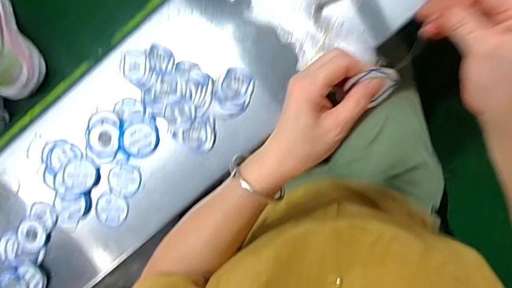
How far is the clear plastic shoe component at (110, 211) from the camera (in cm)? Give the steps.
Edge pixels: (109, 191), (109, 226)
True size ≈ 4.9 cm
Size in the image = 226 - 191 = 35 px
Focal length ≈ 340 px
Distance from the camera = focal length * true size / size in the image = 340 * 4.9 / 35 = 47.6 cm
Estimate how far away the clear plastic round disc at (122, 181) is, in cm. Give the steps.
Edge pixels: (124, 163), (124, 198)
True size ≈ 4.8 cm
Size in the image = 198 - 163 = 35 px
Distance from the camera = focal length * true size / size in the image = 340 * 4.8 / 35 = 46.6 cm
